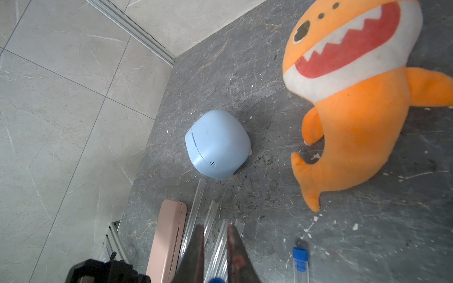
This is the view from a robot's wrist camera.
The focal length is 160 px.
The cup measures ten centimetres across.
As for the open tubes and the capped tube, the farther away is the open tubes.
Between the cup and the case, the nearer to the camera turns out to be the cup.
